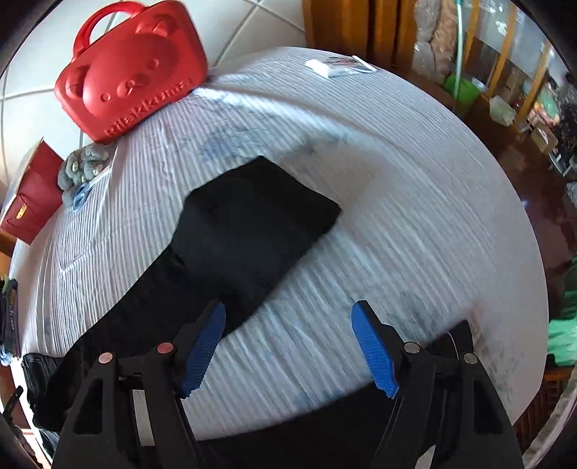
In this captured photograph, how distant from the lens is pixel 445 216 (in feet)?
0.649

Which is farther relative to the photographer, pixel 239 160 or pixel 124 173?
pixel 124 173

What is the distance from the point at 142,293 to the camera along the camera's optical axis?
8.21 inches

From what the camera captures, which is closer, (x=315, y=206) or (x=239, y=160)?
(x=315, y=206)

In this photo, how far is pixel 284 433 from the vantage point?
0.469ft

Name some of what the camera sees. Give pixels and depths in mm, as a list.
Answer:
- bed (414, 216): 203 mm

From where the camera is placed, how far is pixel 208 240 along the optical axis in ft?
0.618

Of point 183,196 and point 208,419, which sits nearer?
point 208,419

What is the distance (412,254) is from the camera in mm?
189

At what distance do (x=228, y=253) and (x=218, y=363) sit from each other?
102 mm

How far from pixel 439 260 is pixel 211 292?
0.742 feet

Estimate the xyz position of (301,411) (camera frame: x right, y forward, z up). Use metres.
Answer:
(0.012, 0.151, -0.144)

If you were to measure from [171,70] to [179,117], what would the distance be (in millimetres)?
103

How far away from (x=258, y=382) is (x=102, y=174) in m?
0.443

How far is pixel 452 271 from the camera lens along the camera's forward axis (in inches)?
6.94

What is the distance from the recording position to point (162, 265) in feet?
0.712

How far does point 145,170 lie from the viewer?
0.934 ft

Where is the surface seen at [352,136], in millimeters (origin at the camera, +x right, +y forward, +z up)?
(83, 251, 137)
